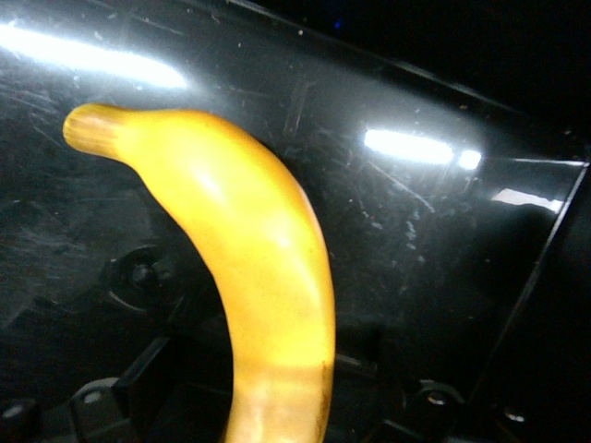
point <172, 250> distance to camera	14 cm.
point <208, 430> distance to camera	16 cm.
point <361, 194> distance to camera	14 cm.
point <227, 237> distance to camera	10 cm.
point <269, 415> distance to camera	11 cm.
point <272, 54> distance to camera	13 cm.
